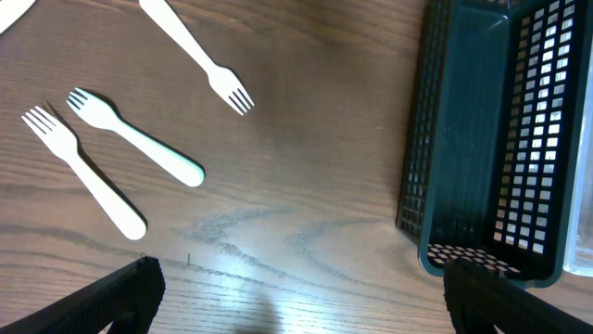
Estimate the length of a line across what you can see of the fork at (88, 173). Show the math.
Actual span: about 16.8 cm
Edge pixels: (32, 109), (143, 235)
Span in pixels = sqrt((143 - 32)^2 + (235 - 109)^2) = 168 px
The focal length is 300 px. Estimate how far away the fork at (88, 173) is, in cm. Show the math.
Depth = focal length * actual span / span in pixels = 300 * 16.8 / 168 = 30.0 cm
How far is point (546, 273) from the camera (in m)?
0.256
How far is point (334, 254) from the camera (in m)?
0.326
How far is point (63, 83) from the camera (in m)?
0.303
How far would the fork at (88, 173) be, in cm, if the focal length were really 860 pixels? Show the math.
Depth = focal length * actual span / span in pixels = 860 * 16.8 / 168 = 86.0 cm
